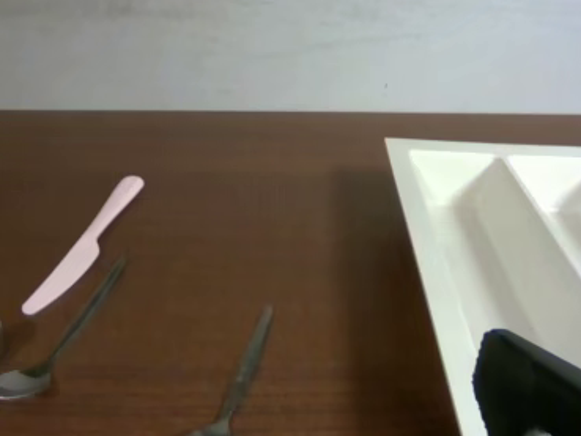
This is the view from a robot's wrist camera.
Robot, how far forward along the gripper's axis is the utensil handle at pixel <129, 186> from your fingertips? Reply in plain English. Projected onto the approach axis, the distance from the fingertips to the utensil handle at pixel <129, 186> comes to 0.338 metres.
With depth held fixed, what translation aligns the gripper with the spoon at pixel <24, 383>? Reply in plain English. In the plane at right angles to the fingers, the tool must move to align with the spoon at pixel <24, 383> by 0.117 metres to the left and 0.151 metres down.
Report the distance the spoon at pixel <24, 383> lies ahead of the fingertips along the gripper's heading. Reply in plain English. Only counting the approach direction, the spoon at pixel <24, 383> is forward of the fingertip plane by 0.130 metres.
